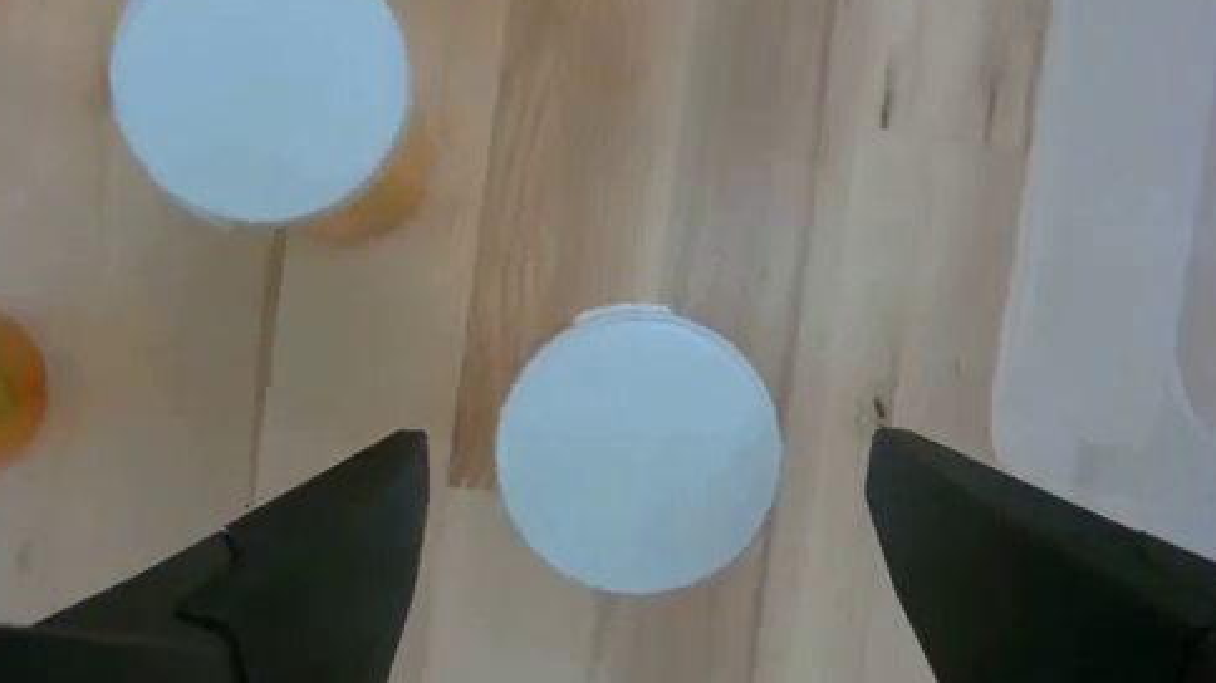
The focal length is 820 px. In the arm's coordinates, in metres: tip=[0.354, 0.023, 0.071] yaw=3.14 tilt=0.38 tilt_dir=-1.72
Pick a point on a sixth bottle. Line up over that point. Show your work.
Sixth bottle: pixel (639, 450)
Going straight down, the gripper lands at: (636, 442)
Gap right in the image ≈ 0.001 m
Gap up in the image ≈ -0.002 m
Image right, in the arm's axes = (cos(yaw), sin(yaw)) = (cos(3.14), sin(3.14)) = (-1.000, 0.002)
Image up, in the arm's axes = (-sin(yaw), cos(yaw)) = (-0.002, -1.000)
Move = gap right * image right + gap up * image up = 0.001 * (-1.000, 0.002) + (-0.002) * (-0.002, -1.000) = (-0.001, 0.002) m
New position = tip + move = (0.354, 0.023) + (-0.001, 0.002) = (0.353, 0.025) m
Length of the move = sqrt((-0.001)^2 + 0.002^2) = 0.002 m
Lined up before the move (within 0.02 m)? 0.002 < 0.02, so yes
